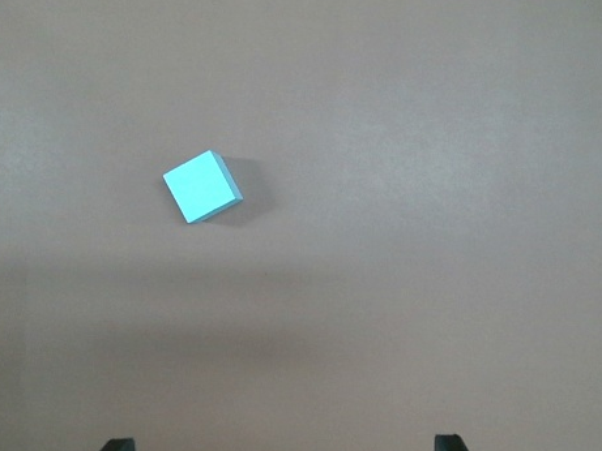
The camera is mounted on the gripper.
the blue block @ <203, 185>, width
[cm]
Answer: 6.4 cm
